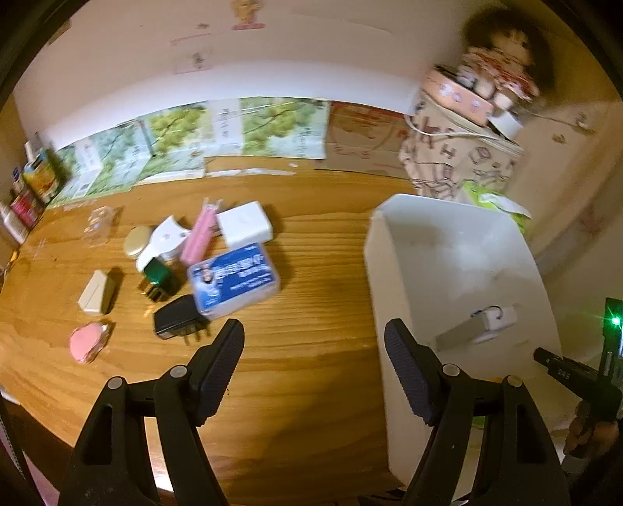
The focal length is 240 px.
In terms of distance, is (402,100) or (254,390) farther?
(402,100)

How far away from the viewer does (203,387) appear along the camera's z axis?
65 mm

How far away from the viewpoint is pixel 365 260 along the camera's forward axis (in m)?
0.298

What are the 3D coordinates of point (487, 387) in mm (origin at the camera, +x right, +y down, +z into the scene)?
(64, 46, 61)

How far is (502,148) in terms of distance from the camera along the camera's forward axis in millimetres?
262

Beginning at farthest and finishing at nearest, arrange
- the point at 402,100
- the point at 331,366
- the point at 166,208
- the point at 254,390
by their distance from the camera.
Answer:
the point at 402,100
the point at 166,208
the point at 331,366
the point at 254,390

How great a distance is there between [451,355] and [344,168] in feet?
1.114

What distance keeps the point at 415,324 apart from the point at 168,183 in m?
0.439

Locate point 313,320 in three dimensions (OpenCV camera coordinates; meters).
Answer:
(0.001, 0.065, 0.254)

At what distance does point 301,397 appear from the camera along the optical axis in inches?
8.25

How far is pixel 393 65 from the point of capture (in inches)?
11.29

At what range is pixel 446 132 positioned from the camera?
0.272 m

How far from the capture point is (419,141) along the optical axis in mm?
345

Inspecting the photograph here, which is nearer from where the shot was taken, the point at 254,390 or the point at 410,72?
the point at 254,390

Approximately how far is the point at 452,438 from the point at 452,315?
26.8 centimetres

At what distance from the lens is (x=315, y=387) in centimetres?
21.6

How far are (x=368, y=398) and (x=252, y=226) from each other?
232 millimetres

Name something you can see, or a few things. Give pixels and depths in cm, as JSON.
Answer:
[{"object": "table", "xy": [311, 273], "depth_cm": 28.5}, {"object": "black charger", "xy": [177, 317], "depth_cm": 21.4}]
